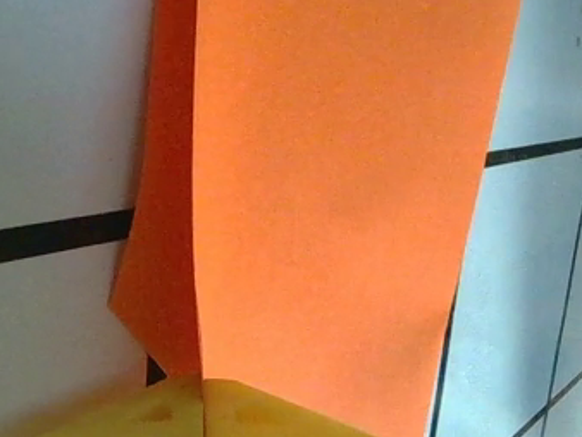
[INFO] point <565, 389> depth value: 29.0 centimeters
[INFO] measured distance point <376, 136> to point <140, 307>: 5.8 centimeters
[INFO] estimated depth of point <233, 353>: 10.8 centimeters
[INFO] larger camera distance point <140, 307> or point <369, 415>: point <369, 415>
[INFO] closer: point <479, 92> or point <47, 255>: point <47, 255>
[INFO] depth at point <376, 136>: 12.7 centimeters
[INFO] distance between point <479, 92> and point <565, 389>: 17.4 centimeters
